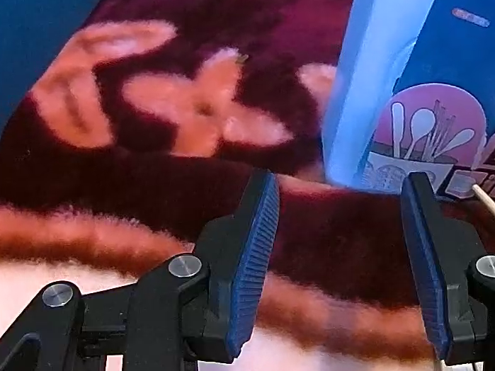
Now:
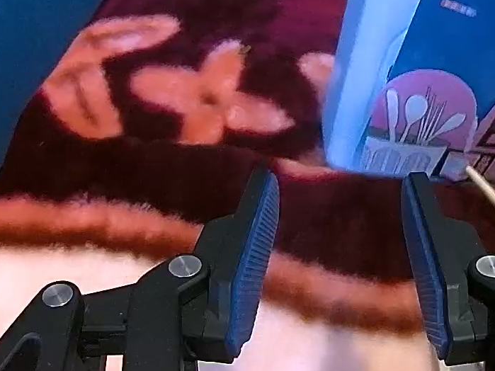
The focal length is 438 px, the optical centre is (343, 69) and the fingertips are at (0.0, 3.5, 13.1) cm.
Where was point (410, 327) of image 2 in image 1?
[413, 355]
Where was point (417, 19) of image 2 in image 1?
[426, 29]
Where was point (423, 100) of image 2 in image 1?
[431, 114]
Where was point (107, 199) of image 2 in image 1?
[94, 212]
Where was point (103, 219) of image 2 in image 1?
[89, 234]
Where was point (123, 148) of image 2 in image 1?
[113, 158]
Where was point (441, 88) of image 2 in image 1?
[450, 102]
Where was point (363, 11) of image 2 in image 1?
[369, 20]
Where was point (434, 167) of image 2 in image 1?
[440, 184]
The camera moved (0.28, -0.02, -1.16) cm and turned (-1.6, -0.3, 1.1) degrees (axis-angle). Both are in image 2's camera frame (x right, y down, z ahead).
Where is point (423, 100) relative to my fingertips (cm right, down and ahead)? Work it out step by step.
In image 1: (431, 114)
Lens distortion: small
With the camera's turn undone = (431, 114) rotated by (1.6, 0.3, -1.1) degrees = (434, 100)
Parallax in x = 434 − 423 = 11 px
Pixels from centre = 434 − 343 = 91 px
Depth = (focal length × move right − pixels from centre × move ahead) / parallax = (438 × 0.28 − 91 × (-1.16)) / 11 = (122.64 − (-105.56)) / 11 = 228.2 / 11 = 20.7 cm
Right of the camera = (x − centre x) × depth / focal length = (423 − 343) × 20.7 / 438 = 3.8 cm
Down from the camera = (y − centre y) × depth / focal length = (100 − 69) × 20.7 / 438 = 1.5 cm
Offset = (right, down, depth) − fingertips = (3.8, 1.5, 20.7) − (0.0, 3.5, 13.1) = (3.8, -2.0, 7.6) cm
Between the fingers? no
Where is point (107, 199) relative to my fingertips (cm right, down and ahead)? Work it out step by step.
In image 1: (94, 212)
Lens distortion: too large to triangulate
Estimated depth ≈ 17.8 cm
Right of the camera ≈ -11.1 cm
Down from the camera ≈ 6.1 cm
Offset = (right, down, depth) − fingertips = (-11.1, 6.1, 17.8) − (0.0, 3.5, 13.1) = (-11.1, 2.6, 4.7) cm
Between the fingers? no
